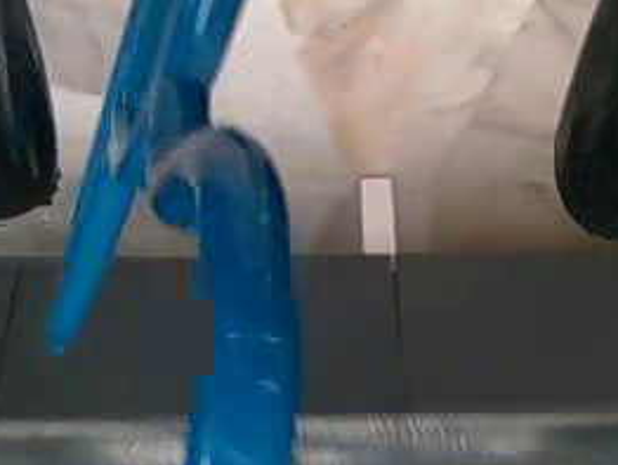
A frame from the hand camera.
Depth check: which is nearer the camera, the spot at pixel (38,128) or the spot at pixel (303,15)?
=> The spot at pixel (38,128) is closer.
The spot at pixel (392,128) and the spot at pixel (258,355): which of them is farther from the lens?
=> The more distant is the spot at pixel (392,128).
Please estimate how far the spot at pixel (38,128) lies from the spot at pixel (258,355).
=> About 1.5 inches.
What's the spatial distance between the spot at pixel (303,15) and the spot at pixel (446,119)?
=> ~7.5 inches
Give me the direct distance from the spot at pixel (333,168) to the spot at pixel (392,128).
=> Roughly 3.2 inches.
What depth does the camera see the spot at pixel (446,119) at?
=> The camera is 39.6 inches from the spot at pixel (446,119).
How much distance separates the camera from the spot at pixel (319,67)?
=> That's 38.1 inches.
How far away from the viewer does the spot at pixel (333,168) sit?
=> Looks like 41.2 inches.
